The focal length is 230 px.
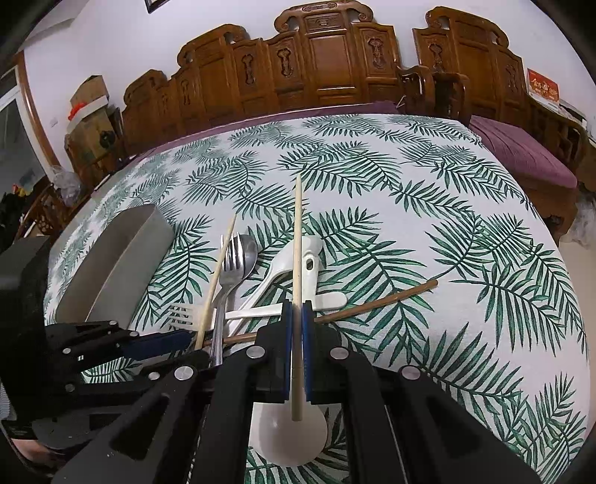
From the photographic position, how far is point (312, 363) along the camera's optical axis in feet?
0.25

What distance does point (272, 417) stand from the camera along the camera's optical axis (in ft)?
0.41

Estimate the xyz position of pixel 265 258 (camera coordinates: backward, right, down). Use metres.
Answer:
(-0.232, -0.032, 0.008)

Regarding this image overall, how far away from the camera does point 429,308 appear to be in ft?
0.52

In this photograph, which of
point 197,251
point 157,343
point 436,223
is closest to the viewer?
point 157,343

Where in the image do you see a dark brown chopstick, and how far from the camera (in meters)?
(376,303), 0.173 meters

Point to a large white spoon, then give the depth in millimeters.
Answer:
[289,439], 112 millimeters

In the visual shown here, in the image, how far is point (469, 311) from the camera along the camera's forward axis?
145mm

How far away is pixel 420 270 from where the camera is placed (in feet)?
0.60

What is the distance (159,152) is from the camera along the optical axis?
48.23 inches

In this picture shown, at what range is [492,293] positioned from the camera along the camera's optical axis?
0.15 m

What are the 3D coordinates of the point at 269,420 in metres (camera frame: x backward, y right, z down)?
(-0.124, -0.019, 0.115)

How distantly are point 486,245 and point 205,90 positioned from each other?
1.58 m

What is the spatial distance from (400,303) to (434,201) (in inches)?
5.90

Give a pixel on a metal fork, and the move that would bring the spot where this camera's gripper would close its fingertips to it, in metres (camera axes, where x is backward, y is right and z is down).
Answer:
(230, 257), offset (-0.089, -0.066, -0.030)

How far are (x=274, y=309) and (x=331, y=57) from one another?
1255 mm

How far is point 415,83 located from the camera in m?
0.53

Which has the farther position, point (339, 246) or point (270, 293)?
point (339, 246)

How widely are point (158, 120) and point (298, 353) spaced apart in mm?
1895

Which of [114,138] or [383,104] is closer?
[383,104]

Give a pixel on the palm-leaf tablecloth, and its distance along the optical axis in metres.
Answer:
(428,209), 0.231 metres
